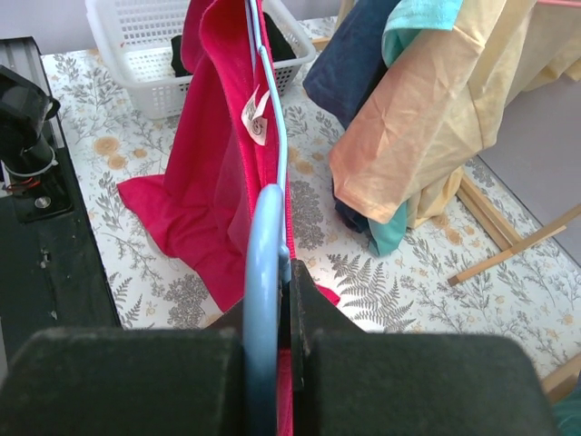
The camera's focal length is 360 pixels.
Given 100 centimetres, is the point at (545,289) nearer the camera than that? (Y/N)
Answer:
Y.
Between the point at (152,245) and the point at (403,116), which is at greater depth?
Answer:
The point at (152,245).
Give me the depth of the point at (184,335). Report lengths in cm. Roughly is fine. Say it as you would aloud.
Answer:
Three centimetres.
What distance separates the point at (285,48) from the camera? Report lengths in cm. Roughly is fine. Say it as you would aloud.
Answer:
Sixty-three centimetres.
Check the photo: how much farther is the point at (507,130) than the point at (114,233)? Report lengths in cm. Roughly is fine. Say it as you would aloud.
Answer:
Seventeen centimetres.
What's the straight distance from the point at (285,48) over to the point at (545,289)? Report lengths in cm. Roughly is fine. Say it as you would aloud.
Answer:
Sixty centimetres.
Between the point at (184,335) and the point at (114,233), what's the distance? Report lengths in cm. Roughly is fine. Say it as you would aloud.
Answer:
Fifty-three centimetres.
